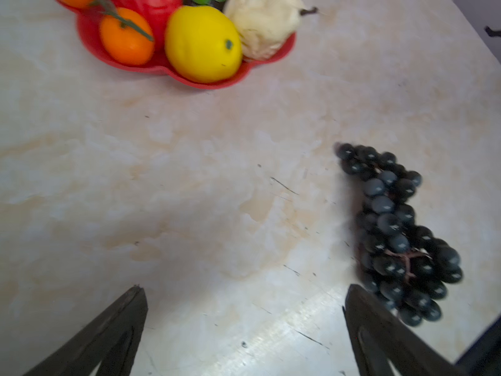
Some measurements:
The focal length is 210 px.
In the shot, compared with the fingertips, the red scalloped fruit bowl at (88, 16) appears higher.
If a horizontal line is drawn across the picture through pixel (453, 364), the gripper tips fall above it.
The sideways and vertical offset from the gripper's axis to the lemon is 3.3 centimetres to the left and 10.1 centimetres up.
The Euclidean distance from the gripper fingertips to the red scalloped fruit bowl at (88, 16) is 25.2 centimetres.
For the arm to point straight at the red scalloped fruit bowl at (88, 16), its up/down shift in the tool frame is 12.6 centimetres up.
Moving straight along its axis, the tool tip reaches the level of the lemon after 14.3 centimetres.
